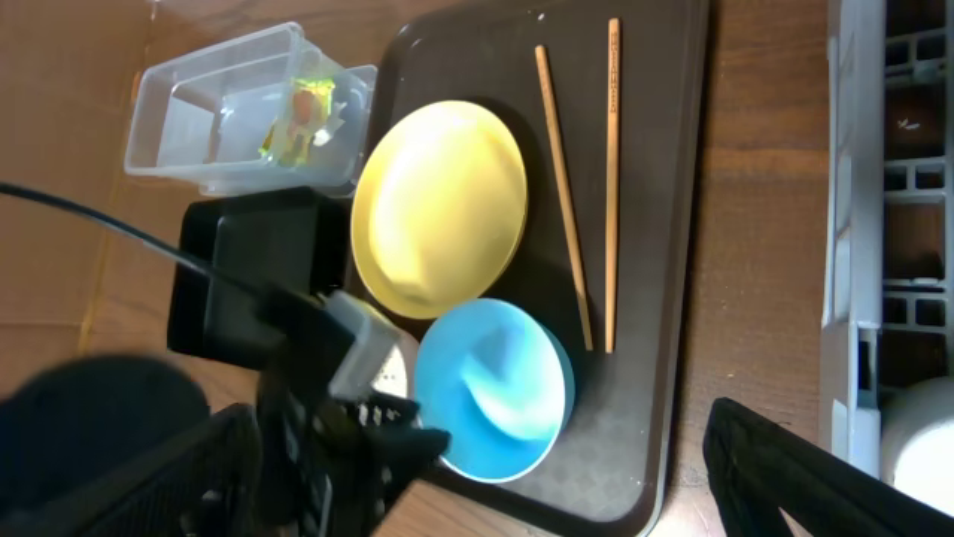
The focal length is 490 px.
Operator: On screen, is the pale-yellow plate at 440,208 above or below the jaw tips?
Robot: above
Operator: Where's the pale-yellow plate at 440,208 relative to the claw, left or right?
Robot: left
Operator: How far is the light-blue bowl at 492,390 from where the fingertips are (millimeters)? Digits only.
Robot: 266
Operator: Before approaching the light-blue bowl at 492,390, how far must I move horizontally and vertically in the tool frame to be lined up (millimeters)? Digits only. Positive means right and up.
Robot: [+13, -158]
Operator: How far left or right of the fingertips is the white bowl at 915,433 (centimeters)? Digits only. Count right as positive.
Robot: +15.6
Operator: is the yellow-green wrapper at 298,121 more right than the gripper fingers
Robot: no
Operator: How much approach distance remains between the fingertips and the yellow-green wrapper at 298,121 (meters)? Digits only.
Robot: 0.368
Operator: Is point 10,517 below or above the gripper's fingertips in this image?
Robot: below
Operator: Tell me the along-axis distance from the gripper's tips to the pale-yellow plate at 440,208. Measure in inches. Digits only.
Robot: 12.9
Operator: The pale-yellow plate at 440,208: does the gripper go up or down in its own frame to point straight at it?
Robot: down
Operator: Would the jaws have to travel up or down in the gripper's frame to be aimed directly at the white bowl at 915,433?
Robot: down
